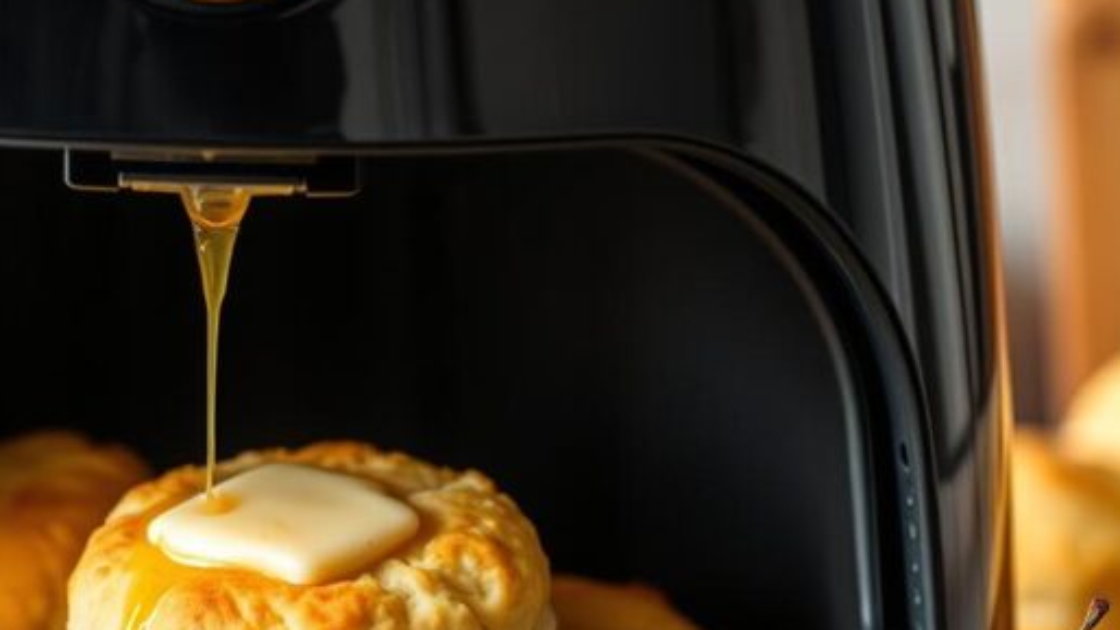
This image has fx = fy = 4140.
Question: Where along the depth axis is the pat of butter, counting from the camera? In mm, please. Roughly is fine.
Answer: 658 millimetres

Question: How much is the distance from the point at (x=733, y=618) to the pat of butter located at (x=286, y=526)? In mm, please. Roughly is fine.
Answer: 121 millimetres

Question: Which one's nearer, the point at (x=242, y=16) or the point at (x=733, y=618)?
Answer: the point at (x=242, y=16)

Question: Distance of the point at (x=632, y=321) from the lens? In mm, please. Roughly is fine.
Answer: 742 millimetres

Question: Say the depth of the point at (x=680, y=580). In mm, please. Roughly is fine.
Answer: 753 millimetres

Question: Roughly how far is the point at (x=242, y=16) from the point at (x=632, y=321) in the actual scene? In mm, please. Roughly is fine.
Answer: 146 millimetres

